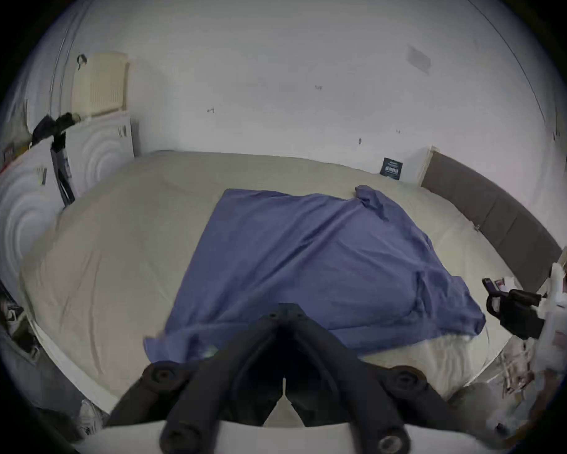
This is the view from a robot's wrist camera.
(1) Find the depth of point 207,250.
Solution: Approximately 12.0 inches
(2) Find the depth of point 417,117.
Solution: Approximately 33.2 inches
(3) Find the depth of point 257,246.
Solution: Approximately 12.8 inches
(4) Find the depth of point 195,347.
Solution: Approximately 6.7 inches
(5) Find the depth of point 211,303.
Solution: Approximately 8.8 inches
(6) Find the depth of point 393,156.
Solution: Approximately 41.0 inches
